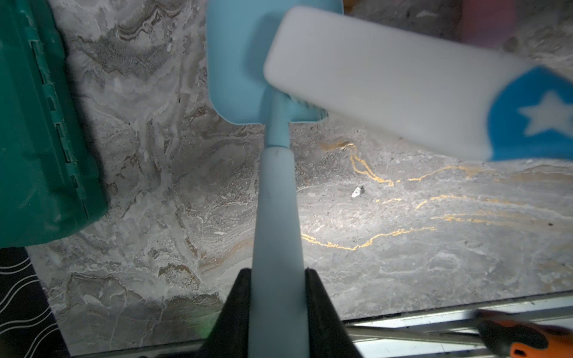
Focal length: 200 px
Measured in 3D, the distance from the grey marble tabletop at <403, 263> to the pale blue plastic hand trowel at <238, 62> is 8.4 inches.
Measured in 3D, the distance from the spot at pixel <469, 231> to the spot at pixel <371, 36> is 7.6 inches.
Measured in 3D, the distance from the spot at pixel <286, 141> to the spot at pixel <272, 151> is 0.3 inches.
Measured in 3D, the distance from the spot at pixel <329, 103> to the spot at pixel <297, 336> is 3.1 inches.
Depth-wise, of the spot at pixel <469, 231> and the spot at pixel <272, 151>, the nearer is the spot at pixel <272, 151>.
